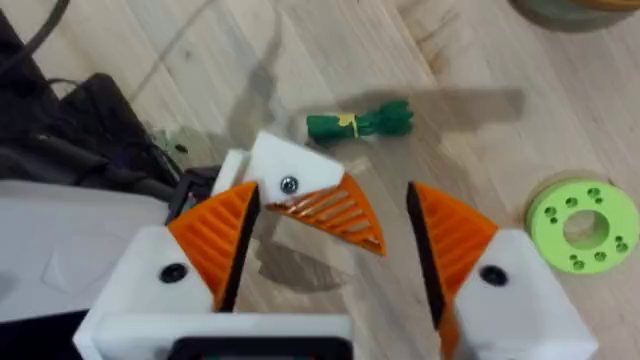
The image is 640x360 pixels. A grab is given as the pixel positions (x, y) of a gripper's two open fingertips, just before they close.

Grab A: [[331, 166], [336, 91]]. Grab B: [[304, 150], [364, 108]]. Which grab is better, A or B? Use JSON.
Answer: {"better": "A", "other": "slips"}

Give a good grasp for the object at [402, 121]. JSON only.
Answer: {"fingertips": [[357, 101], [362, 145]]}

